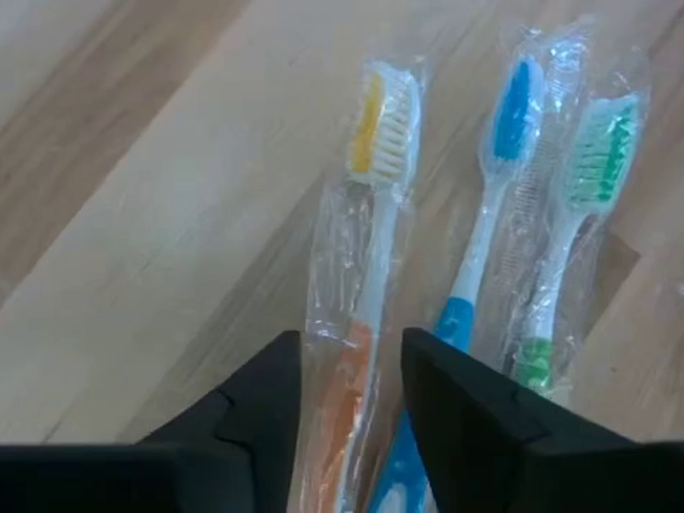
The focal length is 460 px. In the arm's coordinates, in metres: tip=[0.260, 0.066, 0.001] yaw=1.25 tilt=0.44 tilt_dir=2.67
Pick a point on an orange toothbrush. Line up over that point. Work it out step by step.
Orange toothbrush: at (376, 271)
Spot straight below the gripper: (349, 337)
Gap right in the image ~ 0.007 m
Gap up in the image ~ 0.017 m
Image right, in the arm's axes = (cos(yaw), sin(yaw)) = (cos(1.25), sin(1.25)) = (0.315, 0.949)
Image up, in the arm's axes = (-sin(yaw), cos(yaw)) = (-0.949, 0.315)
Move = gap right * image right + gap up * image up = 0.007 * (0.315, 0.949) + 0.017 * (-0.949, 0.315) = (-0.014, 0.012) m
Target = tip + move = (0.260, 0.066) + (-0.014, 0.012) = (0.246, 0.078) m
Length of the move = sqrt((-0.014)**2 + 0.012**2) = 0.018 m
Already lined up (within 0.02 m)? 0.018 < 0.02, so yes
